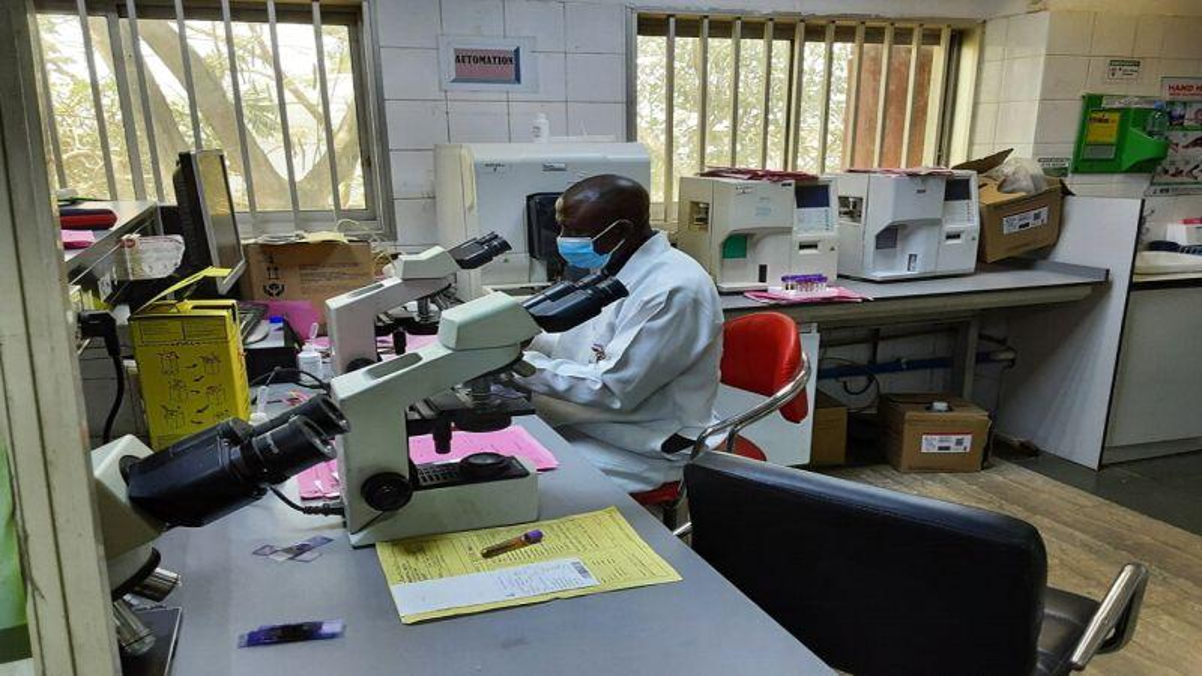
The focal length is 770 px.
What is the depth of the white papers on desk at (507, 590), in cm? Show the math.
Opposite edges: (395, 604), (591, 573)
Physical span parallel to the image plane ≈ 25.1 cm
Apparent span = √((591 − 395)² + (604 − 573)²) = 198 px
Depth = focal length × physical span / apparent span = 770 × 25.1 / 198 = 97.6 cm
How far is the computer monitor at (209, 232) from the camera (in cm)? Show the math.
Opposite edges: (203, 150), (220, 296)
Physical span parallel to the image plane ≈ 34.7 cm
Apparent span = √((220 − 203)² + (296 − 150)²) = 147 px
Depth = focal length × physical span / apparent span = 770 × 34.7 / 147 = 181.8 cm
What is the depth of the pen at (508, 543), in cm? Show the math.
Opposite edges: (480, 554), (543, 533)
Physical span parallel to the image plane ≈ 9.3 cm
Apparent span = √((543 − 480)² + (554 − 533)²) = 66 px
Depth = focal length × physical span / apparent span = 770 × 9.3 / 66 = 108.5 cm
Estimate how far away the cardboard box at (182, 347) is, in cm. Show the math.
Opposite edges: (177, 281), (205, 429)
Physical span parallel to the image plane ≈ 27.3 cm
Apparent span = √((205 − 177)² + (429 − 281)²) = 151 px
Depth = focal length × physical span / apparent span = 770 × 27.3 / 151 = 139.2 cm
